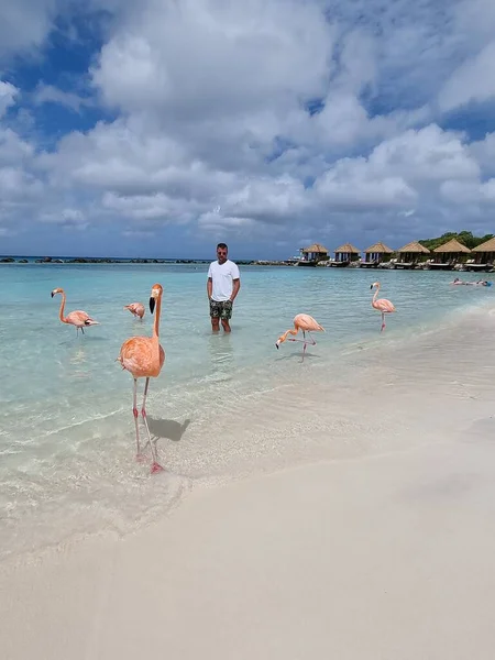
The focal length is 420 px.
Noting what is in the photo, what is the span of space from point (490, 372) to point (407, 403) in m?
2.49

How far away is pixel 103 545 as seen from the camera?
9.02ft

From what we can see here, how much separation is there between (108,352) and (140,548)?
260 inches

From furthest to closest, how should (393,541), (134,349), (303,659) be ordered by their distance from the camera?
1. (134,349)
2. (393,541)
3. (303,659)

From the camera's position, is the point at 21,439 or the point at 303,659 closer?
the point at 303,659

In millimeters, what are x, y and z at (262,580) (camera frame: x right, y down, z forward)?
(84, 1411, 2363)

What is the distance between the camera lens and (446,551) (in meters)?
2.52

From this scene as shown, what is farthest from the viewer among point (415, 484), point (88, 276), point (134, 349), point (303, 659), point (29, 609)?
point (88, 276)

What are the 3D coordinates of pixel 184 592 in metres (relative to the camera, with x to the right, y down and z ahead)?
(-0.35, 1.44, 2.31)

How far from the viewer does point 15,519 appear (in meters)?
3.04

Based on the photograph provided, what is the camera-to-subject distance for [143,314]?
13.3 metres

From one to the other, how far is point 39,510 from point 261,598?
6.18ft

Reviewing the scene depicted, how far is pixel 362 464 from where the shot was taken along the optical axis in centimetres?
369

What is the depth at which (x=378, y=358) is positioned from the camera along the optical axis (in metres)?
8.35

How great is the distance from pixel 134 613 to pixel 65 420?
3.23 metres

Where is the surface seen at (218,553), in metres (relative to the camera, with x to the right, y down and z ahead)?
(-0.18, 1.39, 2.60)

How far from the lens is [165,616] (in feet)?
7.08

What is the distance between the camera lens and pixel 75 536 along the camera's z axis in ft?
9.37

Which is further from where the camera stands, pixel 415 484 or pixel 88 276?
pixel 88 276

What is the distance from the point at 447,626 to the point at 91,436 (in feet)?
12.0

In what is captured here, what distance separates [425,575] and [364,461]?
1.43 m

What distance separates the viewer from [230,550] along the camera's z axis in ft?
8.61

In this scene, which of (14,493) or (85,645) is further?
(14,493)
